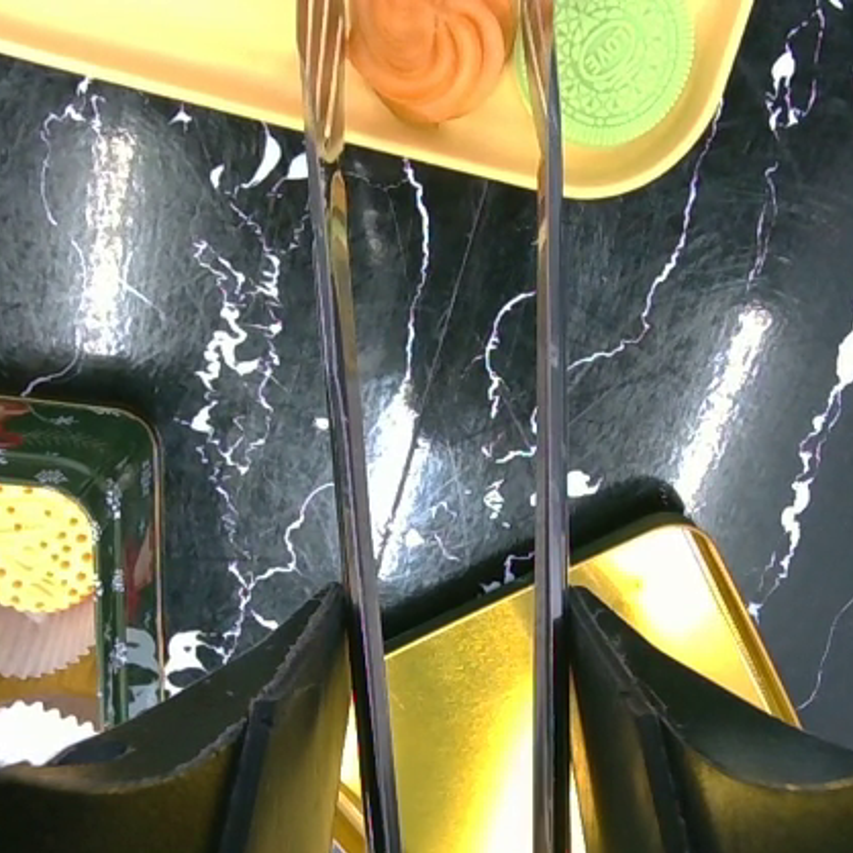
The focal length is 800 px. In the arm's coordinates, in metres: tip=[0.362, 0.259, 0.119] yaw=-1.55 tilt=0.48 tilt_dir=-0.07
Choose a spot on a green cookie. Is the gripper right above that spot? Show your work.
Green cookie: pixel (615, 52)
Where the gripper would land: (441, 426)
Gap right in the image ≈ 0.045 m
Gap up in the image ≈ 0.102 m
Image right, in the arm's axes = (cos(yaw), sin(yaw)) = (cos(-1.55), sin(-1.55)) = (0.021, -1.000)
Image up, in the arm's axes = (-sin(yaw), cos(yaw)) = (1.000, 0.021)
Move = gap right × image right + gap up × image up = 0.045 × (0.021, -1.000) + 0.102 × (1.000, 0.021) = (0.103, -0.043) m
New position = tip + move = (0.362, 0.259) + (0.103, -0.043) = (0.465, 0.216) m
Distance to move = √(0.103² + (-0.043)²) = 0.112 m
Lined up (within 0.02 m)? 0.112 ≥ 0.02, so no
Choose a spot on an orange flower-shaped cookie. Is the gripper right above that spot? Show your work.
Orange flower-shaped cookie: pixel (433, 52)
Where the gripper would land: (441, 426)
Gap right in the image ≈ 0.000 m
Gap up in the image ≈ 0.102 m
Image right, in the arm's axes = (cos(yaw), sin(yaw)) = (cos(-1.55), sin(-1.55)) = (0.021, -1.000)
Image up, in the arm's axes = (-sin(yaw), cos(yaw)) = (1.000, 0.021)
Move = gap right × image right + gap up × image up = 0.000 × (0.021, -1.000) + 0.102 × (1.000, 0.021) = (0.102, 0.002) m
New position = tip + move = (0.362, 0.259) + (0.102, 0.002) = (0.464, 0.261) m
Distance to move = √(0.102² + 0.002²) = 0.102 m
Lined up (within 0.02 m)? 0.102 ≥ 0.02, so no
